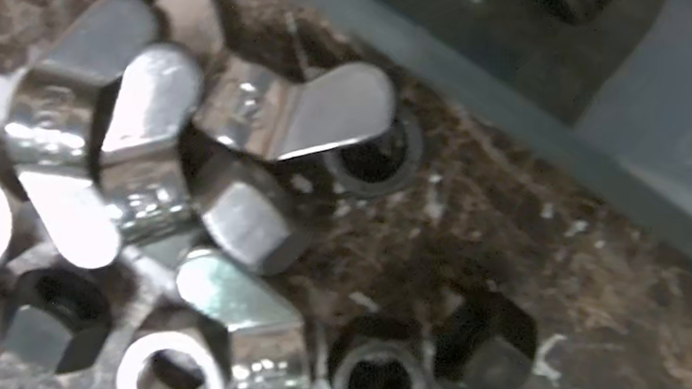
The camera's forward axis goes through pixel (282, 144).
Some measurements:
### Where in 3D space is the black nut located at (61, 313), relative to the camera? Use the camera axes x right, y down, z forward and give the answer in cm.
(-4.7, 3.1, 12.6)

